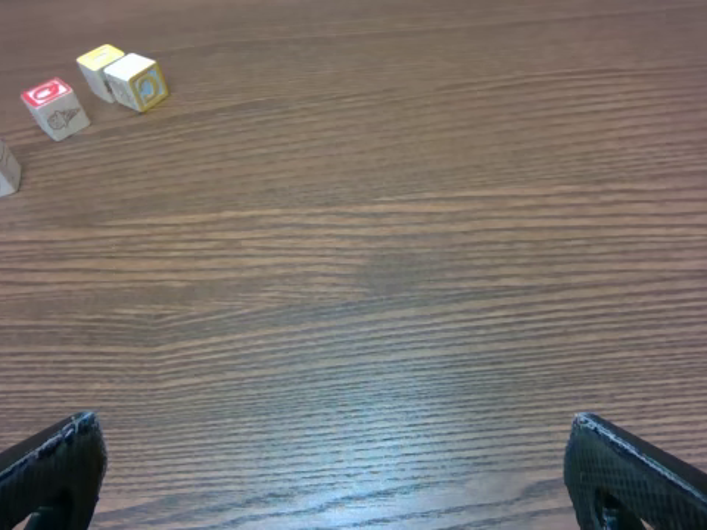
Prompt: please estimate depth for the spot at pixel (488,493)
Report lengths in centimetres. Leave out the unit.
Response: 18.9

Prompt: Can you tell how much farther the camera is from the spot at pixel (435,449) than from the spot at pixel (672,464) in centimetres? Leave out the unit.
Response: 12.8

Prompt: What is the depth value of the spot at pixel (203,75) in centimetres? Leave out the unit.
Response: 39.3

